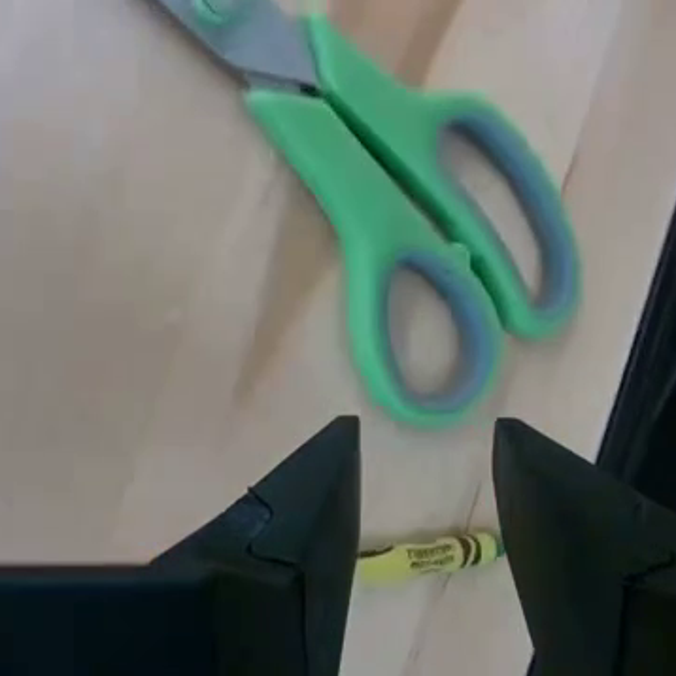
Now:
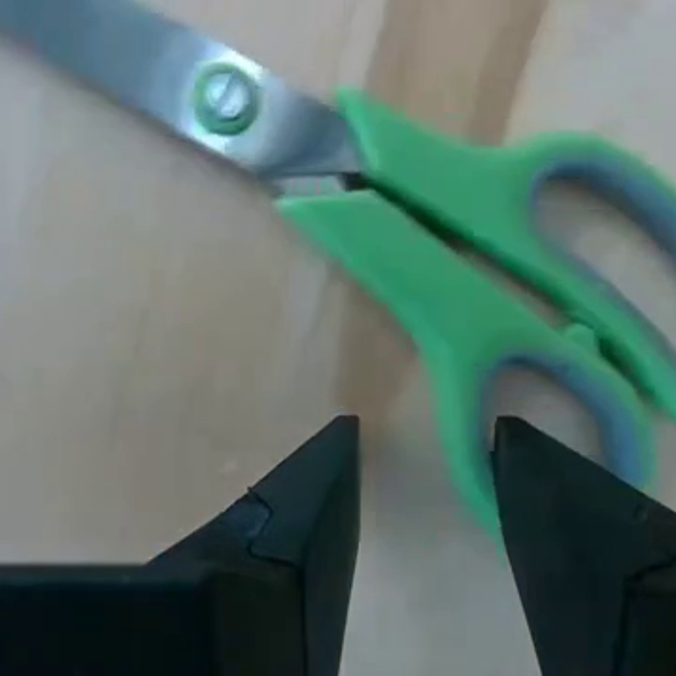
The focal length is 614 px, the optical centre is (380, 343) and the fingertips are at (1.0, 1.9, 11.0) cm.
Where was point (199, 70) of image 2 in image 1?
out of view
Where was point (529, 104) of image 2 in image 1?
[441, 71]
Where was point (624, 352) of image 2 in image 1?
[487, 269]
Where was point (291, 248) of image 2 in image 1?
[249, 142]
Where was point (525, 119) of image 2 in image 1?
[438, 80]
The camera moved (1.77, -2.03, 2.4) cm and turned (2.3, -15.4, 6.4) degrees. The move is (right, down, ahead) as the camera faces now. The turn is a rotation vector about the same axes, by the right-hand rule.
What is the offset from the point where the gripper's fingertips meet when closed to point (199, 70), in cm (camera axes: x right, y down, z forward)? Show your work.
In image 1: out of view, so can't triangulate
Depth ≈ 11.0 cm
Right of the camera = (x - centre x) * depth / focal length = (199 - 380) * 11.0 / 614 = -3.2 cm
Down from the camera = (y - centre y) * depth / focal length = (70 - 343) * 11.0 / 614 = -4.9 cm
From the fingertips = (right, down, depth) - fingertips = (-3.2, -4.9, 11.0) - (1.0, 1.9, 11.0) = (-4.2, -6.8, 0.0) cm
Would the fingertips close on that exact spot? no
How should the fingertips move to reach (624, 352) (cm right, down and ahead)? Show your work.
In image 1: (487, 269)
Lens distortion: small
With the camera's turn undone = (487, 269) rotated by (-2.3, 15.4, -6.4) degrees = (660, 267)
Shift in y = 267 - 352 = -85 px
Pixels from centre = 267 - 343 = -76 px
Depth = (focal length * move down - pixels from centre * move ahead) / shift = (614 * (-2.03) - (-76) * 2.4) / (-85) = (-1246.42 - (-182.4)) / (-85) = -1064.02 / (-85) = 12.5 cm
Right of the camera = (x - centre x) * depth / focal length = (624 - 380) * 12.5 / 614 = 5.0 cm
Down from the camera = (y - centre y) * depth / focal length = (352 - 343) * 12.5 / 614 = 0.2 cm
From the fingertips = (right, down, depth) - fingertips = (5.0, 0.2, 12.5) - (1.0, 1.9, 11.0) = (4.0, -1.7, 1.5) cm
Would the fingertips close on that exact spot? no
